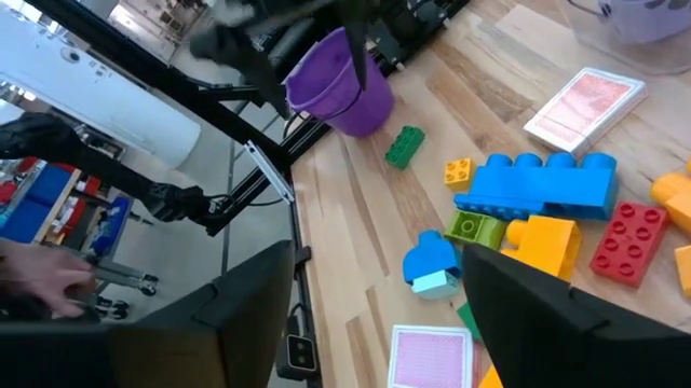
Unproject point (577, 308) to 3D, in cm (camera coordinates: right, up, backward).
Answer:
(4.3, -2.1, -6.5)

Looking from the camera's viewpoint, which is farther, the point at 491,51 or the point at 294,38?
the point at 294,38

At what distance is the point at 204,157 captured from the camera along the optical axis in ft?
12.957

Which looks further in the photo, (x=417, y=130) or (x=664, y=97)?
(x=417, y=130)

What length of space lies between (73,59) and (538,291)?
185.10 inches

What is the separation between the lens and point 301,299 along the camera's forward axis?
1.778ft

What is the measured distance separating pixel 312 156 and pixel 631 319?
688mm

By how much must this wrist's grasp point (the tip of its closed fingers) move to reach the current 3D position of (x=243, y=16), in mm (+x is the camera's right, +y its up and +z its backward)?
(-97, 169, -185)

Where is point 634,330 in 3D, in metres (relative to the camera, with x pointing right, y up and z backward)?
(0.047, -0.022, -0.057)

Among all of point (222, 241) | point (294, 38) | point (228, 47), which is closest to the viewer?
point (228, 47)

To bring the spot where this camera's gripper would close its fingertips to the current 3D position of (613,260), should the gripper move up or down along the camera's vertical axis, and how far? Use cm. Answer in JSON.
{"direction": "down", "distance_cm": 3.4}

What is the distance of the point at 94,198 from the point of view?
351.9 centimetres

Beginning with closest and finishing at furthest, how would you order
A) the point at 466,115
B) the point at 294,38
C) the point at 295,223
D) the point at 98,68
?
the point at 466,115 < the point at 295,223 < the point at 294,38 < the point at 98,68

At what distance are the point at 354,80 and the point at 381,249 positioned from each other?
252 millimetres

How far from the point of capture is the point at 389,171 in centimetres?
54.8

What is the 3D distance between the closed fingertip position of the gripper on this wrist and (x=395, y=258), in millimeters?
358

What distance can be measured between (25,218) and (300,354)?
3251 mm

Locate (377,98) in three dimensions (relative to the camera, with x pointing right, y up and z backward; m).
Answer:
(0.050, 0.159, -0.574)

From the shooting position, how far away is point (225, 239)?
2.773m

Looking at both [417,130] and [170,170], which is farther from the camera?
[170,170]

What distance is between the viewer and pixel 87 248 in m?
3.295

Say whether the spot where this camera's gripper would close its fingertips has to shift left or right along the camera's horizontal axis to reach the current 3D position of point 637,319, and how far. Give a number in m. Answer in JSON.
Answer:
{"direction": "right", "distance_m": 0.041}

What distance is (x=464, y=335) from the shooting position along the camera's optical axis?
1.095 feet

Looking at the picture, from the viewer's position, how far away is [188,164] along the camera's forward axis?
13.934 ft

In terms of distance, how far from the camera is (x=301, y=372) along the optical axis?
0.434m

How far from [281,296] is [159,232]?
4334mm
